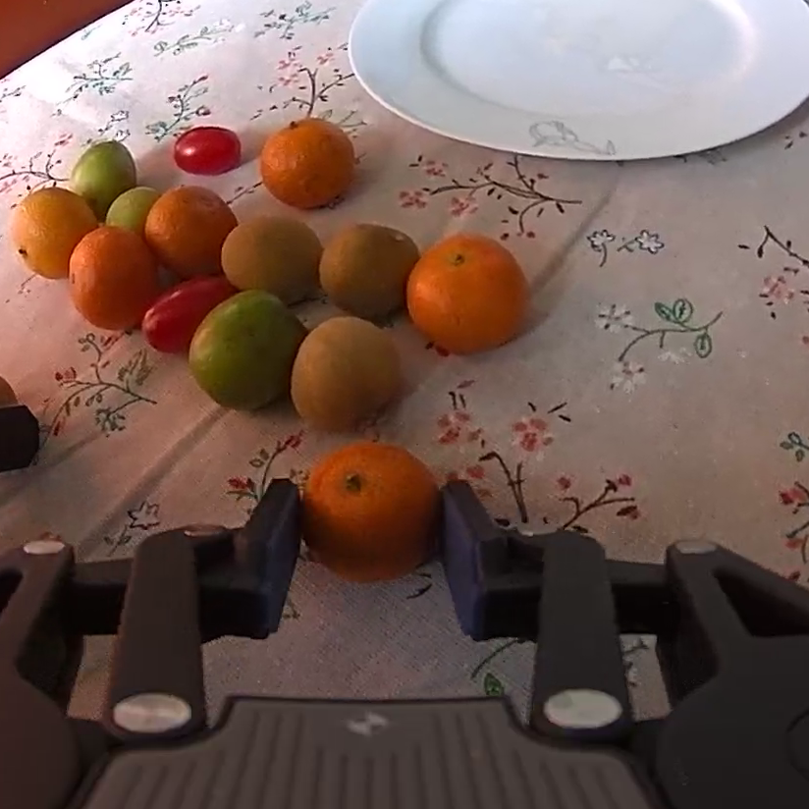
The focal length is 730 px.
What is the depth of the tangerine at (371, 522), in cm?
14.1
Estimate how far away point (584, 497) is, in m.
0.164
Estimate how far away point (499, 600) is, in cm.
9.4
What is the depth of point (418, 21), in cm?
31.1
